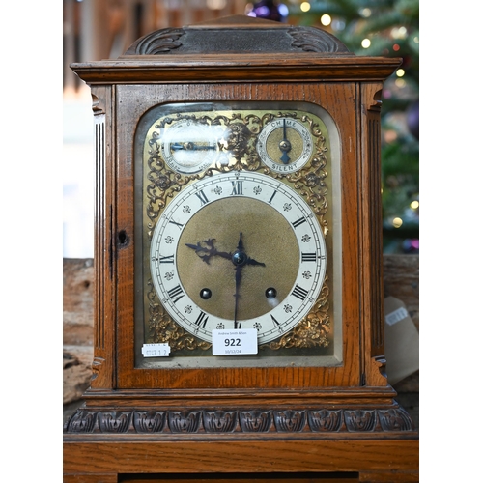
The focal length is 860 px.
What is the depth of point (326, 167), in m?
0.749
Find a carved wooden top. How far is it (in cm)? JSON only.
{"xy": [236, 56], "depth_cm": 73.8}
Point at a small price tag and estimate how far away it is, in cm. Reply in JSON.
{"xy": [234, 341], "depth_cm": 73.5}
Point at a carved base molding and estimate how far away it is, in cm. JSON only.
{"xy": [238, 421], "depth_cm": 71.4}
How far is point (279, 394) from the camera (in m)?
0.720
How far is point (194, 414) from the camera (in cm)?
71.6
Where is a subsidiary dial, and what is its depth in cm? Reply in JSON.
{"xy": [189, 146], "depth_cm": 74.9}
